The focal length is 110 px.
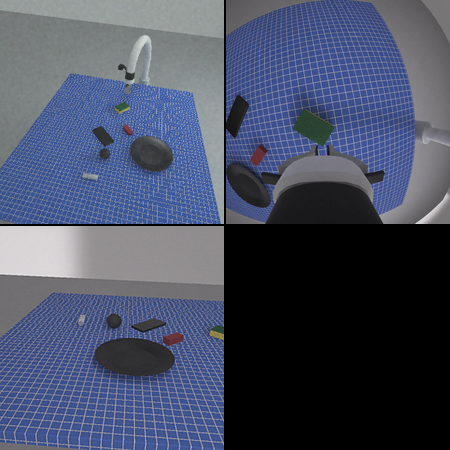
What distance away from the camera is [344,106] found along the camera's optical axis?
0.940 ft

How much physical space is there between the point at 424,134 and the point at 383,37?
390 millimetres

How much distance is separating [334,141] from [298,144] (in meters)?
0.10

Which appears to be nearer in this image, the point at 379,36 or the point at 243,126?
the point at 243,126

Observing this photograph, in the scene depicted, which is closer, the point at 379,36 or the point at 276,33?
the point at 276,33

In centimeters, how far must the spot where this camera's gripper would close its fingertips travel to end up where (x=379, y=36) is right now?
40.8

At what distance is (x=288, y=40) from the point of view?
25.9cm

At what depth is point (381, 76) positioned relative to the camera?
11.89 inches

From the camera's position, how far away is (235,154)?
9.26 inches

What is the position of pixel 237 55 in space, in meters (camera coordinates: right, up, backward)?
(-0.370, 0.221, -0.228)

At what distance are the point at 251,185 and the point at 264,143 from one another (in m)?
0.22

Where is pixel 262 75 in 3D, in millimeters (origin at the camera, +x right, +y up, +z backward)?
(-224, 113, -251)

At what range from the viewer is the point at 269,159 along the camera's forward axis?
258mm

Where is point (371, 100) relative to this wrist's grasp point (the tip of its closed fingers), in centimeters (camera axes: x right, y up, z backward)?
(11.9, 9.3, -14.9)

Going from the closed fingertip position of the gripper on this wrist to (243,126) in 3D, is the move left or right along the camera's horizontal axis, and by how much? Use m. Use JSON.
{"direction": "left", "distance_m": 0.278}

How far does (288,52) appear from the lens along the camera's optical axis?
0.26 m

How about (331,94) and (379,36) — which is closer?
(331,94)

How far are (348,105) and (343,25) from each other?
276mm

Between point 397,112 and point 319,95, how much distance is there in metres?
0.25

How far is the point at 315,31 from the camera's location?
0.889 feet

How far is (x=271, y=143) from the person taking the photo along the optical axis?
25.9cm

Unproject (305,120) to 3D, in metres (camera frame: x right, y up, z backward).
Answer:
(-0.077, -0.020, -0.245)

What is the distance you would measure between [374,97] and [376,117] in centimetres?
5.8

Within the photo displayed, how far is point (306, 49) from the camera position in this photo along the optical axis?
10.57 inches
